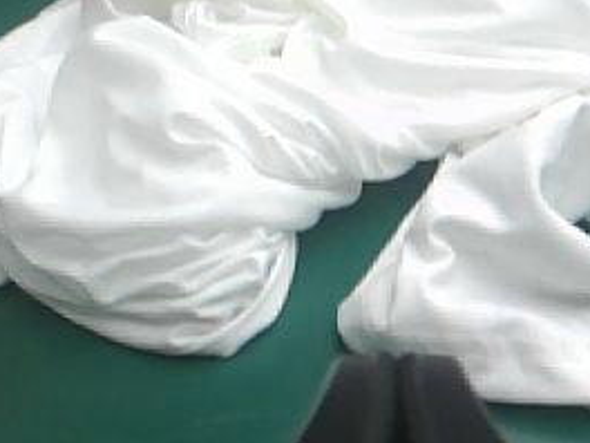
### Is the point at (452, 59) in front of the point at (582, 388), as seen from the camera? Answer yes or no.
no

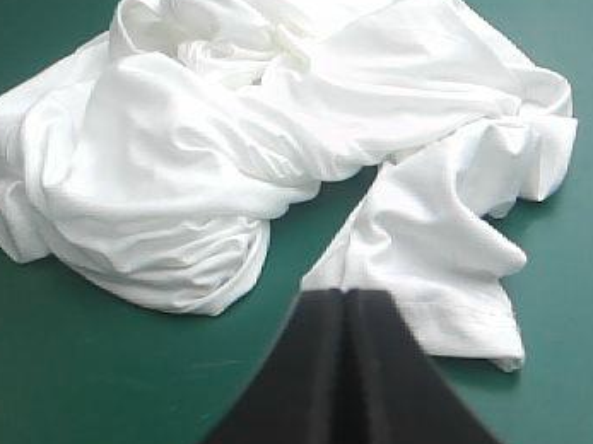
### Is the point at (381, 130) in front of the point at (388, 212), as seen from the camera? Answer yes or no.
no

